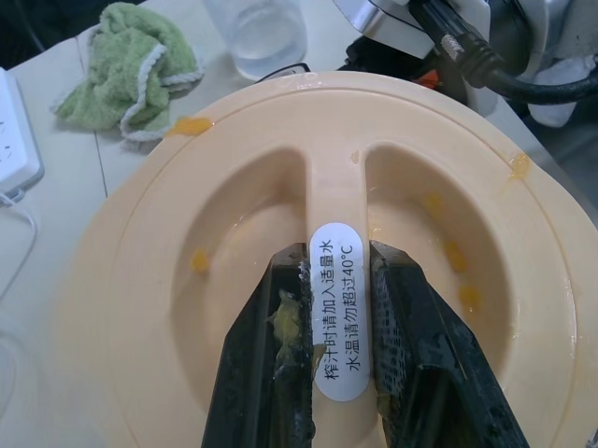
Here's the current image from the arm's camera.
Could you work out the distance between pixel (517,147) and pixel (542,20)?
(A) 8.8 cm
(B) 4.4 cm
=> A
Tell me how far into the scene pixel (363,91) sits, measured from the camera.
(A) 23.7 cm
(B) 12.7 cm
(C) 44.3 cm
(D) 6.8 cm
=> B
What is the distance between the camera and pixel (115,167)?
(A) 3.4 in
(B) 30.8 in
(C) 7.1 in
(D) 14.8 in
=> D
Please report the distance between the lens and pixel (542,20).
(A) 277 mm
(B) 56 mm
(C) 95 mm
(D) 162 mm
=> D
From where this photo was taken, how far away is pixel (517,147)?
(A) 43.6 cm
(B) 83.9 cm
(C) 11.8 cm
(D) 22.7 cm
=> C
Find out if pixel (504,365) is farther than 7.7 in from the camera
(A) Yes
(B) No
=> B
